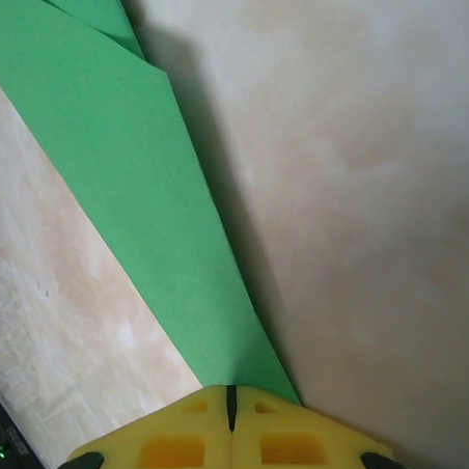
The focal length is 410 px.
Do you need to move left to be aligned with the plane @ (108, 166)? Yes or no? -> yes
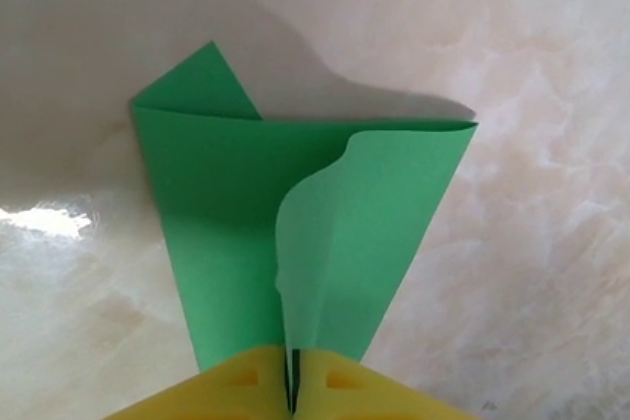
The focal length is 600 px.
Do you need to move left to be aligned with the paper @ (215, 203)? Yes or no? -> yes
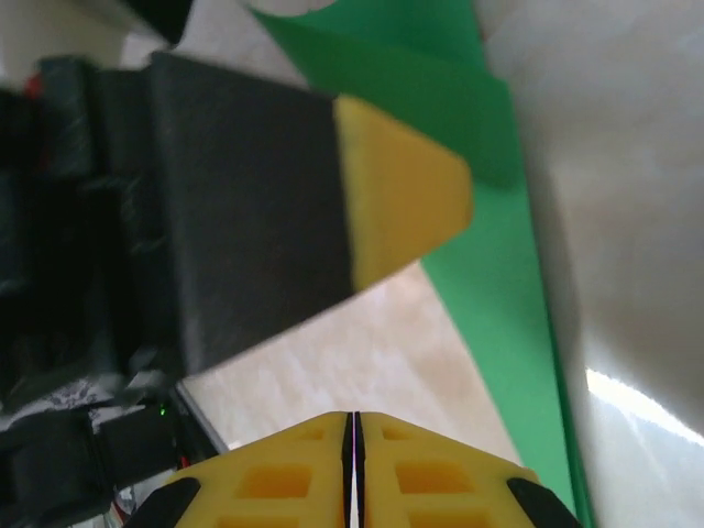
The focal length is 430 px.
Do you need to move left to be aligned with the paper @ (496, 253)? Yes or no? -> no
